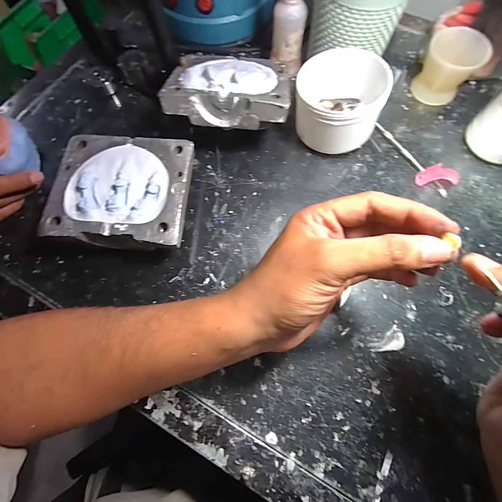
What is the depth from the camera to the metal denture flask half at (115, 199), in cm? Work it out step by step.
Edges: (49, 193), (189, 192)
Physical size across the view ≈ 14.4 cm
Size in pixels = √((189 − 49)² + (193 − 192)²) = 140 px
Focal length ≈ 260 px
Depth = focal length × physical size / size in pixels = 260 × 14.4 / 140 = 26.7 cm
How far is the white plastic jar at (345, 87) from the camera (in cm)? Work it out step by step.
Edges: (343, 48), (343, 154)
Physical size across the view ≈ 11.9 cm
Size in pixels = 154 − 48 = 106 px
Depth = focal length × physical size / size in pixels = 260 × 11.9 / 106 = 29.2 cm
